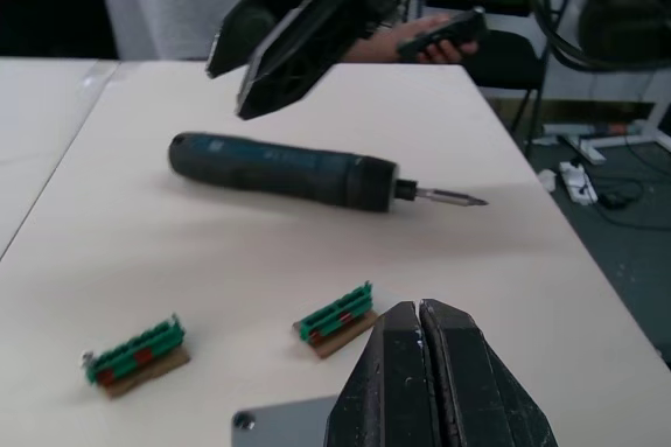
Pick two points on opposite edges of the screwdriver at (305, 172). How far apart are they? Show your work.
Physical size ≈ 23.0 cm
Edge pixels: (170, 150), (486, 203)
Size in pixels = √((486 − 170)² + (203 − 150)²) = 320 px
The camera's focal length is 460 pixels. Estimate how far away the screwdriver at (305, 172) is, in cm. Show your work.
Distance from the camera = focal length × physical size / size in pixels = 460 × 23.0 / 320 = 33.1 cm
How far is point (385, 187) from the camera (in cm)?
30.5
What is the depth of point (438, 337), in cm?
7.5
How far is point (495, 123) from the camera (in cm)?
43.3
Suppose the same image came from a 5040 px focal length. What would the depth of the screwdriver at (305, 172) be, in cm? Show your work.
Distance from the camera = focal length × physical size / size in pixels = 5040 × 23.0 / 320 = 362.2 cm
